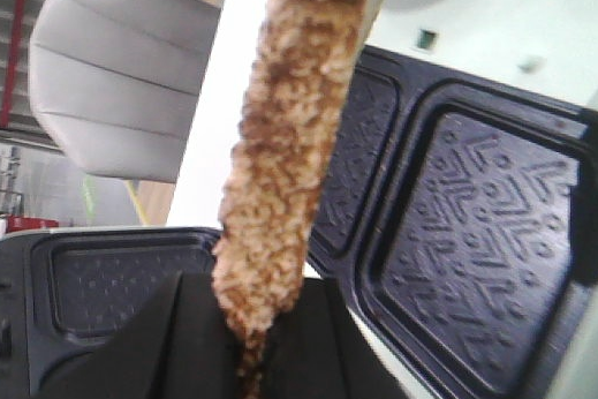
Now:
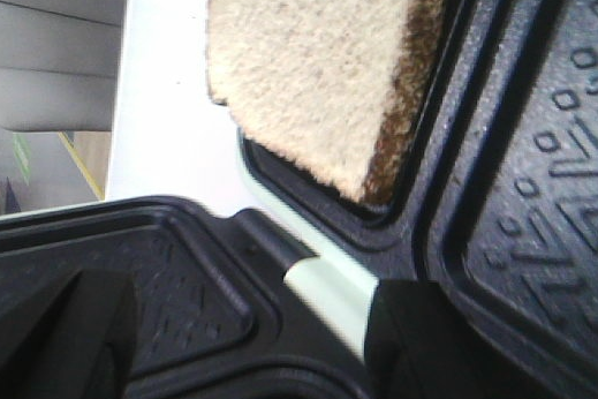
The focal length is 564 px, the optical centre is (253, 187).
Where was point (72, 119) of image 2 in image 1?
[142, 168]
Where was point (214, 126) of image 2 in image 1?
hidden
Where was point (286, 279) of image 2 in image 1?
hidden
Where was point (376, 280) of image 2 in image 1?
hidden
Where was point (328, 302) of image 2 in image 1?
hidden
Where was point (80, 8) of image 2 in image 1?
[163, 78]
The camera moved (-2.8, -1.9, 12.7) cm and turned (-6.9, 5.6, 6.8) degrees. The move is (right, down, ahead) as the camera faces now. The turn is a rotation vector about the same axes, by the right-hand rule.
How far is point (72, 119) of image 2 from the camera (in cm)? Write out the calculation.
Match in image 1: (142, 168)
Lens distortion: small
With the camera's turn undone = (142, 168) rotated by (6.9, -5.6, -6.8) degrees = (76, 115)
Parallax in x = 76 − 72 = 4 px, too small to triangulate
Estimated depth ≈ 122.3 cm
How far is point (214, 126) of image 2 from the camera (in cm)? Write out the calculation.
Match in image 1: hidden, so can't triangulate
Estimated depth ≈ 43.3 cm
